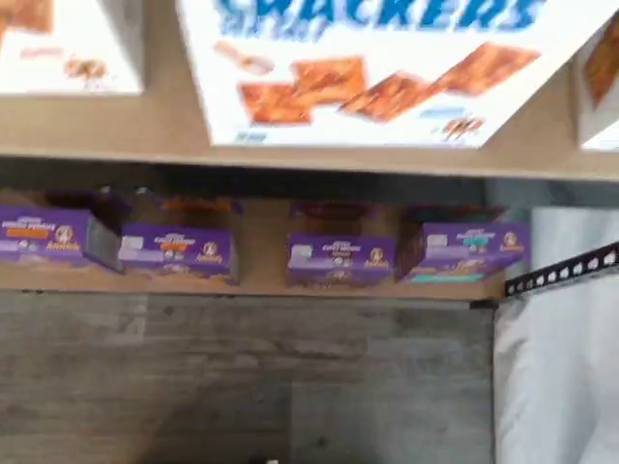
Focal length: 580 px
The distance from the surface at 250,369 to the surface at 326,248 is 33 centimetres.
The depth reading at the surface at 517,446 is 92 centimetres.
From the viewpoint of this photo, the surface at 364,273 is 78 centimetres away.
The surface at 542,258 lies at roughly 97 centimetres from the camera.
